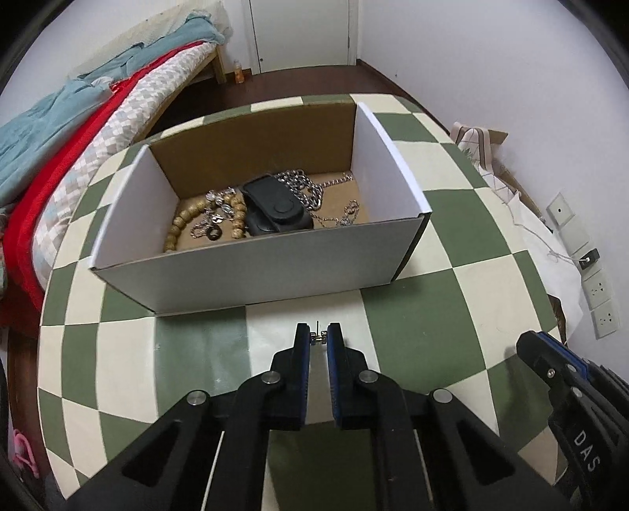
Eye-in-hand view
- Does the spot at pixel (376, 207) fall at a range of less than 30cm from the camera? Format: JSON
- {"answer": true}
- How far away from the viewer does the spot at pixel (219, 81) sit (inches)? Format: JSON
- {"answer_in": 59.3}
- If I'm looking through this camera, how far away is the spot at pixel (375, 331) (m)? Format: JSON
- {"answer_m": 0.143}
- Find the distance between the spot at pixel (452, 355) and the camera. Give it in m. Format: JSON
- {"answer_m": 0.132}
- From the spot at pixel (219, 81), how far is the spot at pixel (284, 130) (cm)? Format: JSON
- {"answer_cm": 216.5}
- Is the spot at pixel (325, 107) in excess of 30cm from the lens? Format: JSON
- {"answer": false}
